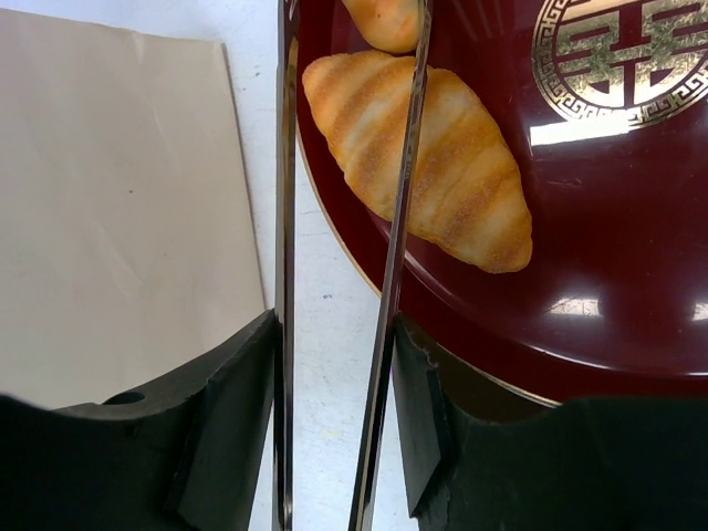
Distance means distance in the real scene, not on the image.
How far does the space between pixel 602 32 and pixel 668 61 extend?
2.6 cm

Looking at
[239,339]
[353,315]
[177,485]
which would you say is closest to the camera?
[177,485]

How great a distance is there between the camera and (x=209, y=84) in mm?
268

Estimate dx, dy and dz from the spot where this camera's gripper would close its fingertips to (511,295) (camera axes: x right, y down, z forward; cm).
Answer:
(8.3, -0.5, 6.0)

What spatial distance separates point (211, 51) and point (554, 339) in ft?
0.846

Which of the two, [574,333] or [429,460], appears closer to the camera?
[429,460]

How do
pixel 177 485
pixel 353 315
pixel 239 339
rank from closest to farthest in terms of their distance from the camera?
pixel 177 485, pixel 239 339, pixel 353 315

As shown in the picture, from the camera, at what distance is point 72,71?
204 mm

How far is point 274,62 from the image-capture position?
260mm

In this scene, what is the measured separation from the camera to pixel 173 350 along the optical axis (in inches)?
10.07

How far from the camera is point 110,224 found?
0.724 feet

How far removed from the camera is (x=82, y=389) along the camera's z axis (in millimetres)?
216

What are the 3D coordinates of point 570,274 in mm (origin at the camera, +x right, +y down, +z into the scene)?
(97, 1, 193)

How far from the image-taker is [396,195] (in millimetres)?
179

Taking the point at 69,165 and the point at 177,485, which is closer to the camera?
the point at 177,485

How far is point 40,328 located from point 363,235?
6.35 inches

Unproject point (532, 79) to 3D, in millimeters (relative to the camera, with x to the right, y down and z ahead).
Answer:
(76, -82, 182)

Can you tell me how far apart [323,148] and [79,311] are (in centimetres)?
14.8

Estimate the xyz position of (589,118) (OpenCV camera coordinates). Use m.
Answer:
(0.095, -0.062, 0.175)

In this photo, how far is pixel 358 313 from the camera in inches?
10.75

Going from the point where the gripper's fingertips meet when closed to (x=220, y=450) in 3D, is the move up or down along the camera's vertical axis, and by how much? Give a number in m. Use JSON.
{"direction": "down", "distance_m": 0.017}

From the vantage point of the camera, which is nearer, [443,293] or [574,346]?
[574,346]

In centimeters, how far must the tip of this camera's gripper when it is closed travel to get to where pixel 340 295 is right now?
12.9

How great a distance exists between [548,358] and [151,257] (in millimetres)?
215

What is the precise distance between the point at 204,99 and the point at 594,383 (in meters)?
0.264

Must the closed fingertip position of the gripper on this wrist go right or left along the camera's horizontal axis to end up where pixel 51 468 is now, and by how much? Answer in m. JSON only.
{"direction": "left", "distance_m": 0.023}

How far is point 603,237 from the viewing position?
0.183 m
